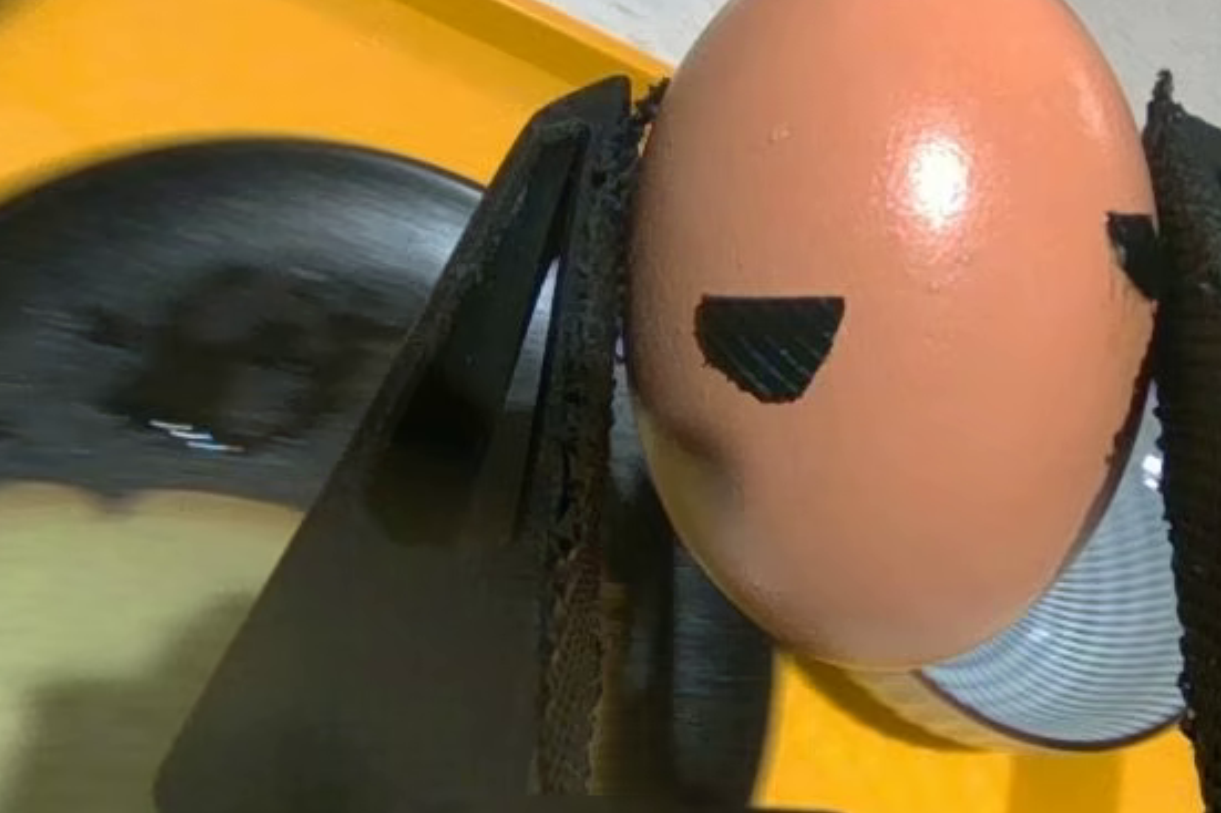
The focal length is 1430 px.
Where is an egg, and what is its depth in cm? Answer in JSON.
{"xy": [887, 224], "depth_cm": 9.4}
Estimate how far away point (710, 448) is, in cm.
10.3
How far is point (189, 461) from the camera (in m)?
0.29
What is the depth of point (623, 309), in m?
0.11
